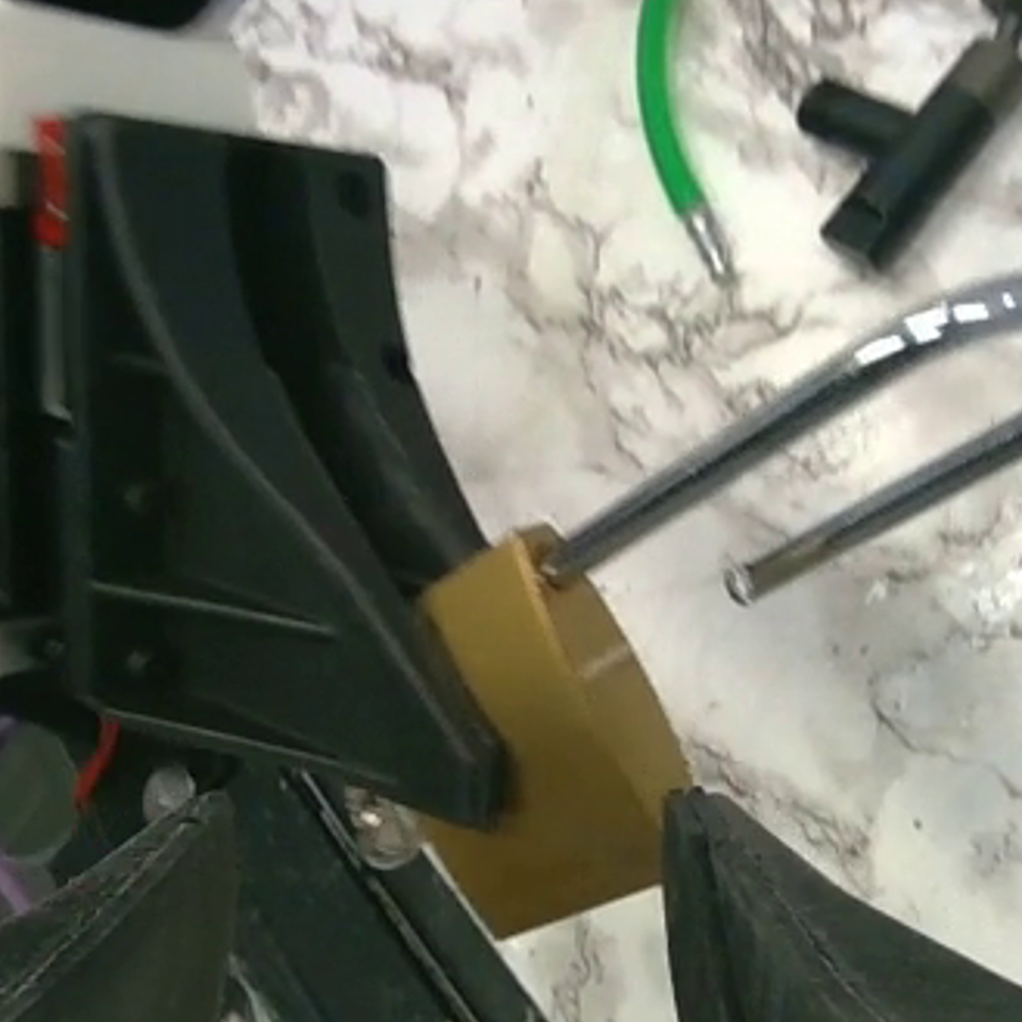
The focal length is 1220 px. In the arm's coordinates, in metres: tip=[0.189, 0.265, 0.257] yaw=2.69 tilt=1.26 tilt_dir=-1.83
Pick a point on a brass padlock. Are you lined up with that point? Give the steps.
Brass padlock: at (542, 728)
Spot straight below the gripper: (603, 862)
Gap right in the picture ~ -0.004 m
Gap up in the picture ~ 0.020 m
Picture right, in the arm's axes = (cos(yaw), sin(yaw)) = (cos(2.69), sin(2.69)) = (-0.900, 0.436)
Picture up, in the arm's axes = (-sin(yaw), cos(yaw)) = (-0.436, -0.900)
Move = gap right * picture right + gap up * picture up = -0.004 * (-0.900, 0.436) + 0.020 * (-0.436, -0.900) = (-0.005, -0.020) m
New position = tip + move = (0.189, 0.265) + (-0.005, -0.020) = (0.184, 0.245) m
Distance to move = sqrt((-0.005)**2 + (-0.020)**2) = 0.021 m
Lined up (within 0.02 m)? 0.021 >= 0.02, so no
